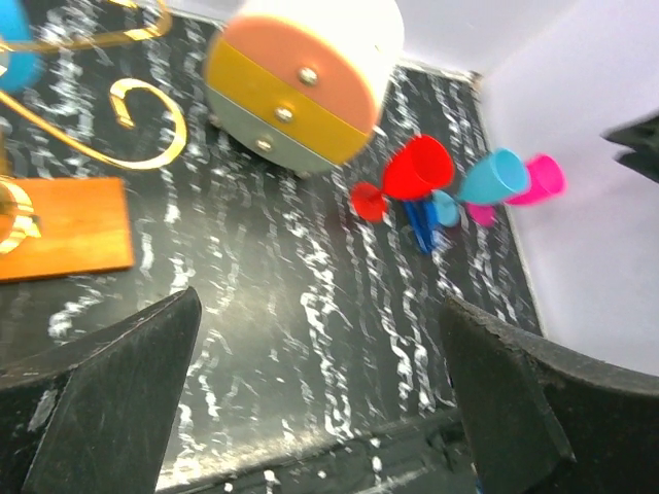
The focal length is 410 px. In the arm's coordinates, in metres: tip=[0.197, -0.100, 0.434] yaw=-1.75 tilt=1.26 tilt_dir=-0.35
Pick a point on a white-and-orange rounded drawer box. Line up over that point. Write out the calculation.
White-and-orange rounded drawer box: pixel (299, 69)
Spot straight below the gripper: (168, 367)
Offset right in the picture: about 0.079 m
Offset up in the picture: about 0.329 m
Picture right, in the arm's axes = (cos(yaw), sin(yaw)) = (cos(-1.75), sin(-1.75)) = (-0.178, -0.984)
Picture up, in the arm's axes = (-sin(yaw), cos(yaw)) = (0.984, -0.178)
Move = offset right * picture right + offset up * picture up = 0.079 * (-0.178, -0.984) + 0.329 * (0.984, -0.178) = (0.310, -0.136) m
Target = tip + move = (0.197, -0.100) + (0.310, -0.136) = (0.507, -0.236) m
Length of the move = sqrt(0.310^2 + (-0.136)^2) = 0.339 m
Lined up before the move (within 0.02 m)? 0.339 >= 0.02, so no
